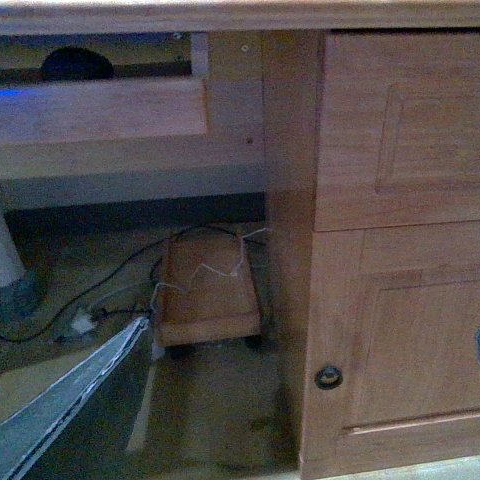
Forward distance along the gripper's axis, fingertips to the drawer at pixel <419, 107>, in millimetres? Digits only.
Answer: 314
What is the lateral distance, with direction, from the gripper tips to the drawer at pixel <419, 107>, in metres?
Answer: right 0.124
